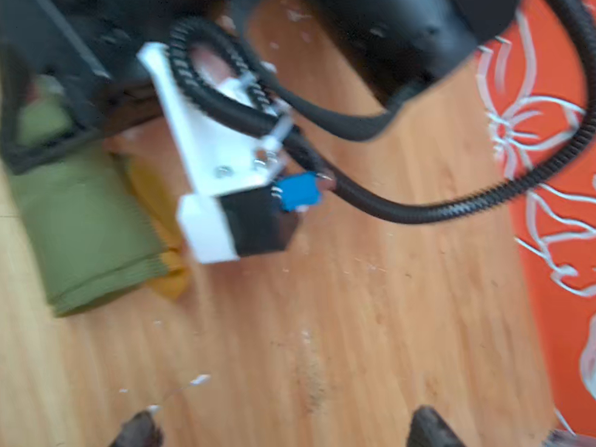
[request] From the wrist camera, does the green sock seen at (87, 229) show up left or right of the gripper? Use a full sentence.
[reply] The lateral correction needed for the green sock seen at (87, 229) is to the left.
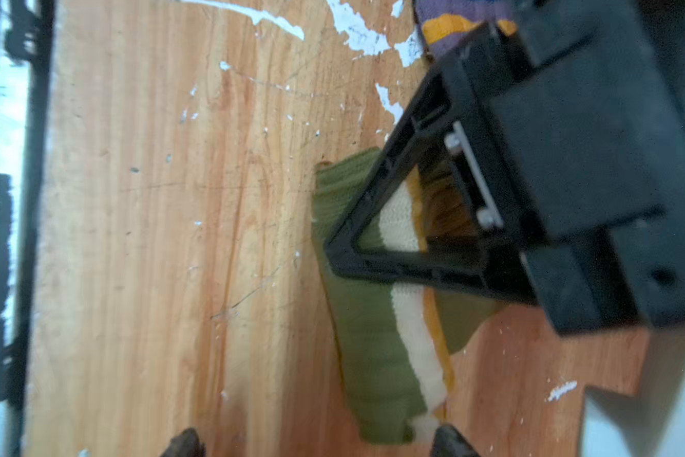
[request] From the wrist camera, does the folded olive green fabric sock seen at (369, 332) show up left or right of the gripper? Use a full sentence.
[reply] The lateral correction needed for the folded olive green fabric sock seen at (369, 332) is to the right.
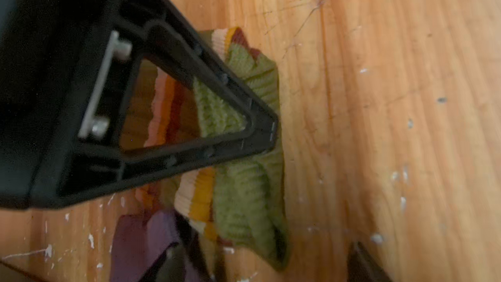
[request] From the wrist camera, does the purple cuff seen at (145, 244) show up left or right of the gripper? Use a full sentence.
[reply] The lateral correction needed for the purple cuff seen at (145, 244) is to the left.
